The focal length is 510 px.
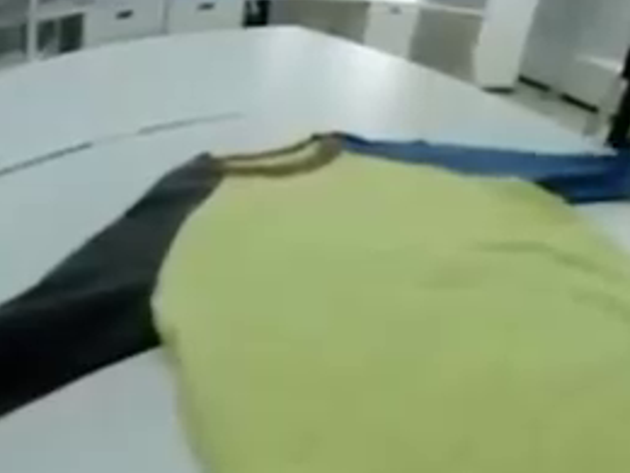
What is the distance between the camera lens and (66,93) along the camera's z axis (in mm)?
646

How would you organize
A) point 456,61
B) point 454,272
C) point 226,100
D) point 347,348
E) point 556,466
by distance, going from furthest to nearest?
point 456,61 → point 226,100 → point 454,272 → point 347,348 → point 556,466

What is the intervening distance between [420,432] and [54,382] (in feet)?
0.561

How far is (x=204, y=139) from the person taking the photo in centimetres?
48.3

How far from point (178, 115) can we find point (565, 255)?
0.418m

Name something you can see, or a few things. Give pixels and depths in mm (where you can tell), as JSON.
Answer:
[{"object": "dark grey sleeve", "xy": [3, 357]}, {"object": "blue sleeve", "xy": [500, 156], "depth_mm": 486}]

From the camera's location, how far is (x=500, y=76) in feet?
13.511

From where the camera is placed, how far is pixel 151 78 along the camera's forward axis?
0.694 meters

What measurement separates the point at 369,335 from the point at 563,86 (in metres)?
4.836

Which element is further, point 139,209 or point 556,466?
point 139,209

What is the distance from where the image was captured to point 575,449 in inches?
7.43

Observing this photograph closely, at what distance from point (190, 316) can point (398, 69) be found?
0.692 meters

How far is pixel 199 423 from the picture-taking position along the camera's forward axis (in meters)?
0.201

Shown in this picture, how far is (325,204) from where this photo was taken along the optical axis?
367mm

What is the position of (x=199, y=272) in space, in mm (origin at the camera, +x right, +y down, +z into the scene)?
(-66, 18, 288)

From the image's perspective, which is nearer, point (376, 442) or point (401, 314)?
point (376, 442)

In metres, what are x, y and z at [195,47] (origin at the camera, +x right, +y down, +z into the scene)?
(-0.235, -0.350, 0.892)

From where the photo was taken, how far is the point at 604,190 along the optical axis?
17.94 inches
